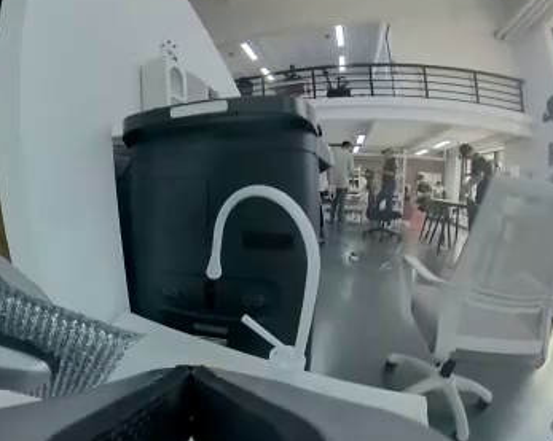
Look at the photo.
the depth at point (53, 179)? Reply in plain English. 0.356 meters or so.
What's the extra depth of point (137, 67) beyond point (86, 51)? Reply in plain English. Roughly 1.109 meters.
Which sits in front relative to the camera, point (187, 107) or point (381, 195)? Reply in plain English. Should be point (187, 107).
